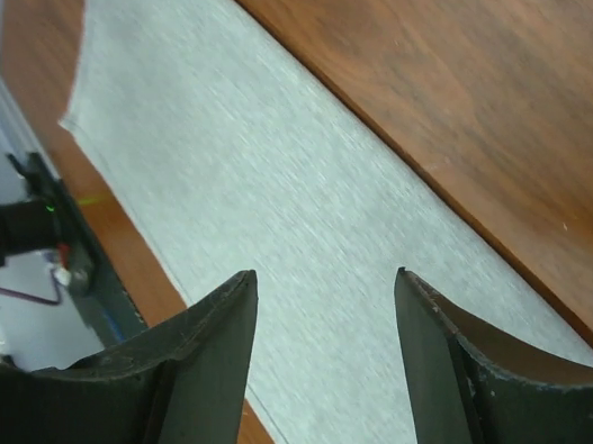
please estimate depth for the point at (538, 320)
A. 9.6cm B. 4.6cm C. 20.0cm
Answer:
C
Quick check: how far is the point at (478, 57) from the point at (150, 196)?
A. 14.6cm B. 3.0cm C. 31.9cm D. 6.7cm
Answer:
C
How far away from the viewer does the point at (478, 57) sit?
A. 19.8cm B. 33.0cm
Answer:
A
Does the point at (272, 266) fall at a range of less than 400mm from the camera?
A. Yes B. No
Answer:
A
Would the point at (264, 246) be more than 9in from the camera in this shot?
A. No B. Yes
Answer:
B
